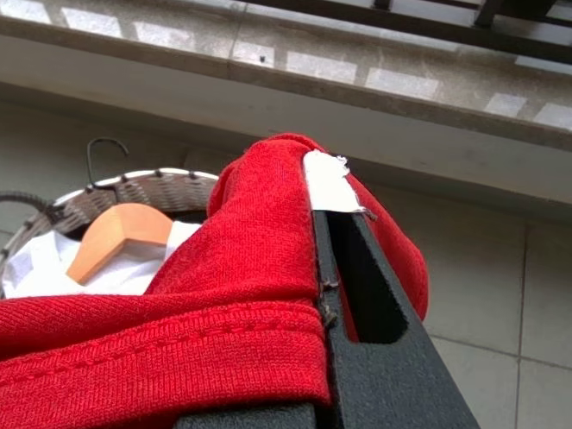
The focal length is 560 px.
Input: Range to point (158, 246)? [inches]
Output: 22.7 in or so.
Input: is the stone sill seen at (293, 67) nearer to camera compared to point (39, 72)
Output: Yep
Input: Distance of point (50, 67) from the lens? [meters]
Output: Close to 0.869 m.
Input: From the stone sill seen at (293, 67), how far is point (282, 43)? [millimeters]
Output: It's about 42 mm.
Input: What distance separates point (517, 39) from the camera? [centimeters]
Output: Looks like 70.0 cm.
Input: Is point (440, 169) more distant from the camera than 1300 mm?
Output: Nope
